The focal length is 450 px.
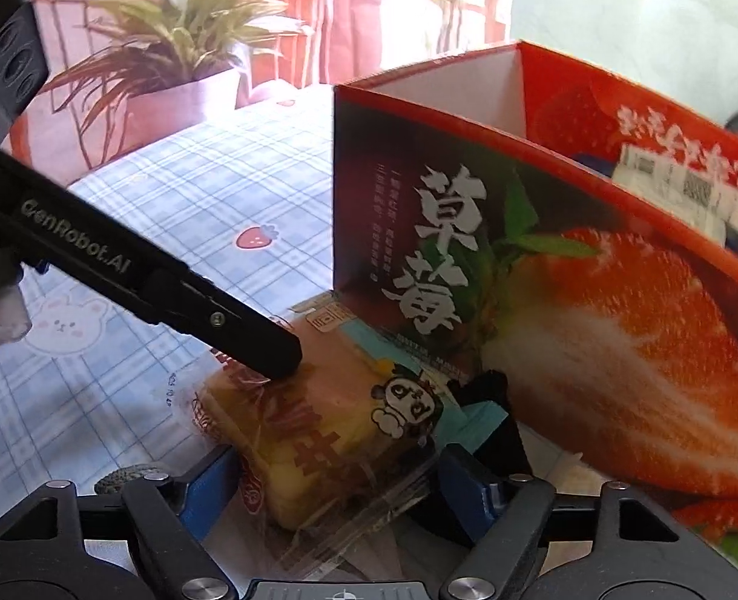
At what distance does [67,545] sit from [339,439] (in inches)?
3.59

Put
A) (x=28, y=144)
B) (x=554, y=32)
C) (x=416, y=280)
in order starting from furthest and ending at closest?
(x=554, y=32), (x=28, y=144), (x=416, y=280)

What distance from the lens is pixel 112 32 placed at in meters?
0.340

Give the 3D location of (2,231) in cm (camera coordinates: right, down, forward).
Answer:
(-9.6, -2.2, 9.0)

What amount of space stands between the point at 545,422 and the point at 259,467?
0.444 feet

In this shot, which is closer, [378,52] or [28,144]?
[28,144]

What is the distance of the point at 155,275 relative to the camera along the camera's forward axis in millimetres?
119

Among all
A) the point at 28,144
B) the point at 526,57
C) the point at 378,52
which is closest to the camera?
the point at 526,57

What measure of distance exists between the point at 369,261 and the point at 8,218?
0.159 meters

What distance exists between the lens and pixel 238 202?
340 millimetres

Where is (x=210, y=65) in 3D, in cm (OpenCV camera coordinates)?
(-17.4, -27.5, 44.9)

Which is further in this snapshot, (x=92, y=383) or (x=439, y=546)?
(x=92, y=383)

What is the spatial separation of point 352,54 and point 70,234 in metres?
0.614

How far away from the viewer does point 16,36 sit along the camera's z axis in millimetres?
109

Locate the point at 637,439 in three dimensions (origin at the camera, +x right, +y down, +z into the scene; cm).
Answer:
(11.7, 5.6, 16.3)

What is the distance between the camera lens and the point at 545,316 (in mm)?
167

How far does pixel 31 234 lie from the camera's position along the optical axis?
0.094 m

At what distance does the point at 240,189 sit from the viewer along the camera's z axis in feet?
1.165

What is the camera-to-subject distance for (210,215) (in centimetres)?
32.7

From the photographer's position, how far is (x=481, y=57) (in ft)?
0.857

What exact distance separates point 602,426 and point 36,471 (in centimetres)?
27.2
